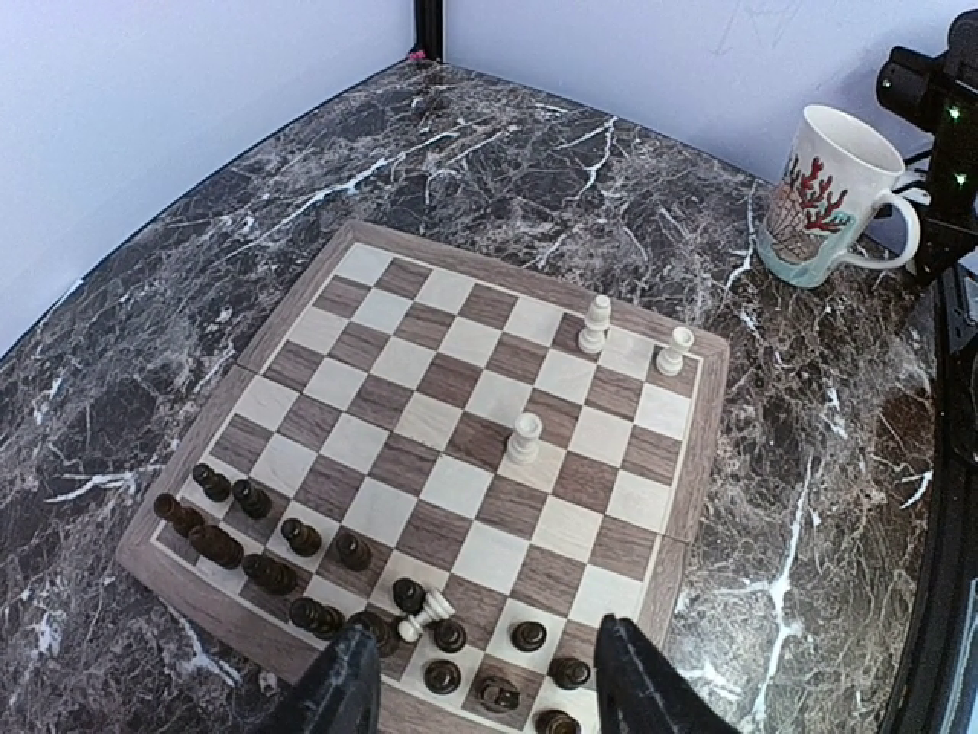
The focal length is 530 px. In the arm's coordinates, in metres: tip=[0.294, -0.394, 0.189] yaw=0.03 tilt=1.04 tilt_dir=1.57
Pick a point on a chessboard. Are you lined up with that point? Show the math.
Chessboard: at (460, 328)
Spot straight below the gripper: (470, 677)
Offset right in the image ≈ -0.007 m
Offset up in the image ≈ 0.200 m
Image right, in the arm's axes = (cos(yaw), sin(yaw)) = (cos(0.03), sin(0.03)) = (1.000, 0.030)
Image up, in the arm's axes = (-sin(yaw), cos(yaw)) = (-0.030, 1.000)
Move = offset right × image right + offset up × image up = -0.007 × (1.000, 0.030) + 0.200 × (-0.030, 1.000) = (-0.013, 0.200) m
Goal = tip + move = (0.294, -0.394) + (-0.013, 0.200) = (0.281, -0.194) m
Distance to move = √((-0.013)² + 0.200²) = 0.200 m
Lined up (within 0.02 m)? 0.200 ≥ 0.02, so no
